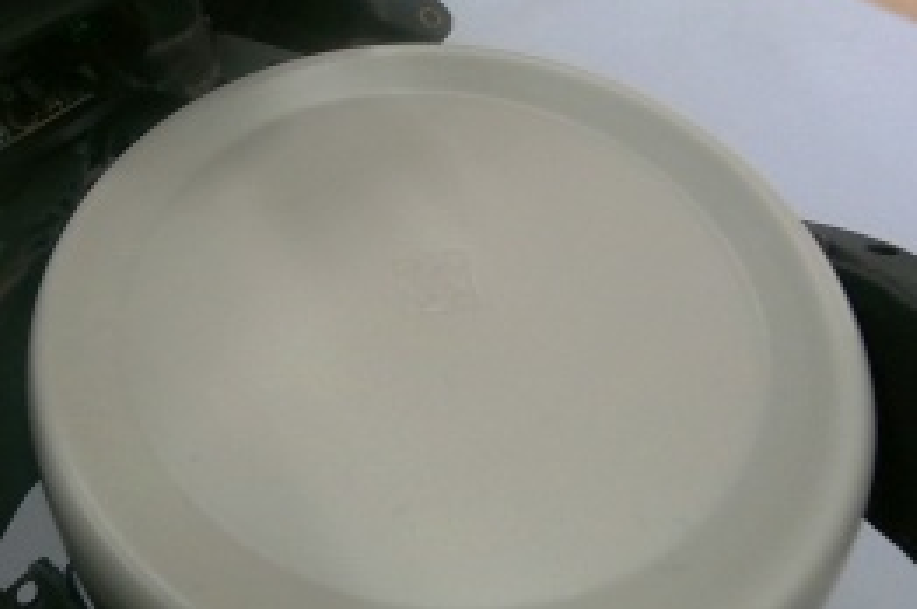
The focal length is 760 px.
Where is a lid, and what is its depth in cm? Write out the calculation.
Pixel: (449, 383)
Endpoints: (33, 339), (855, 339)
Apparent size = 855 − 33 = 822 px
Physical size ≈ 7.6 cm
Depth = focal length × physical size / apparent size = 760 × 7.6 / 822 = 7.0 cm
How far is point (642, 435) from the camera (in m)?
0.064
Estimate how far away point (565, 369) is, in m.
0.069
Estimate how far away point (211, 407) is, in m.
0.066
